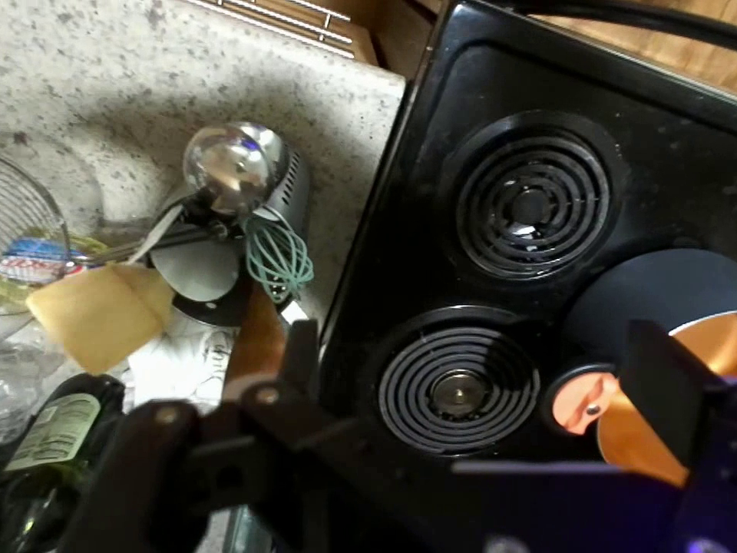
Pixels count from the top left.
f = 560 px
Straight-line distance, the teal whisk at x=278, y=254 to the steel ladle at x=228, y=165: 7.4 cm.
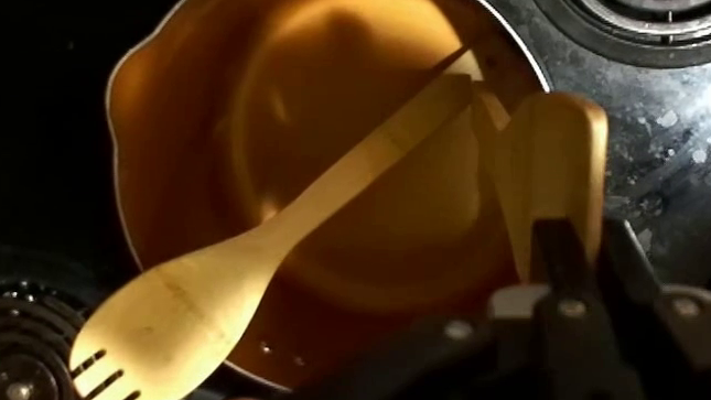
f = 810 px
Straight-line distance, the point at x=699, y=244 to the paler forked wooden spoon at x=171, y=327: 30.7 cm.
